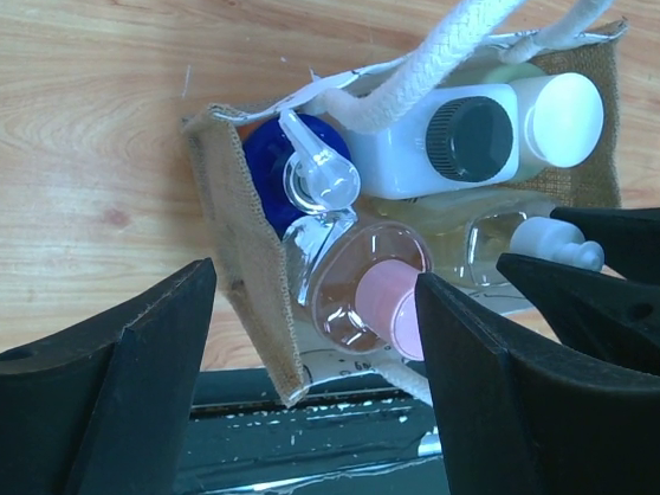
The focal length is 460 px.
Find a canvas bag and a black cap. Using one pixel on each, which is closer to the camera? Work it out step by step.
Canvas bag: at (368, 98), depth ≈ 13.7 cm
Black cap: at (470, 130), depth ≈ 18.5 cm
Comparison: 13.7 < 18.5
Answer: canvas bag
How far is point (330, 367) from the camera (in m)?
0.212
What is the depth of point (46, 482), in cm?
6.5
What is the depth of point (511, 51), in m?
0.230
